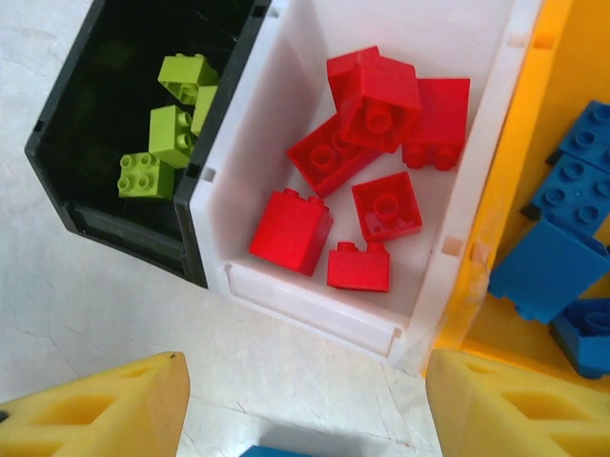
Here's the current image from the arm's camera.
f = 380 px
**Measured from the gripper's fingertips, which is closer: the red lego @ (291, 235) or the green brick @ (147, 176)?**
The red lego

**With respect to the red lego @ (291, 235), is the blue brick @ (558, 261) on the right or the left as seen in the photo?**
Right

**If the gripper moves 20 centimeters forward, will its fingertips overshoot the blue brick @ (558, 261)?**
Yes

**Which way, up or down in the image, would the green brick @ (147, 176) have to slide to end up at the blue brick @ (558, 261)?**
Down

